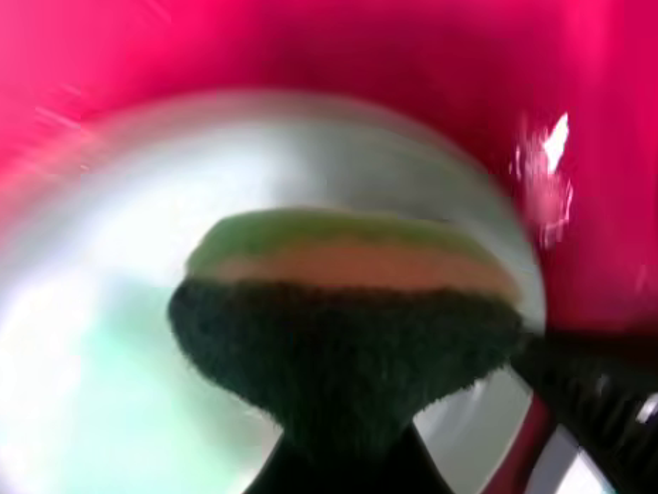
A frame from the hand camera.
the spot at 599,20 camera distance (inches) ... 5.8
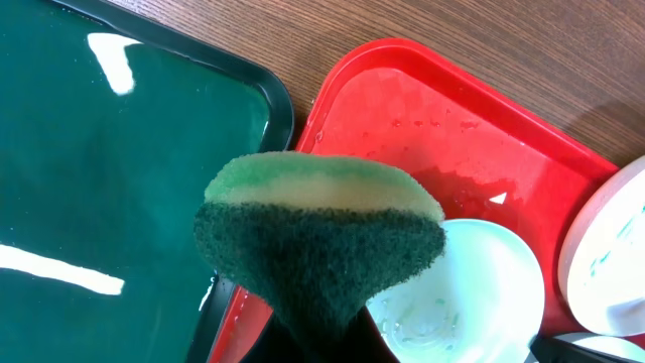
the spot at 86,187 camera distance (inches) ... 7.0
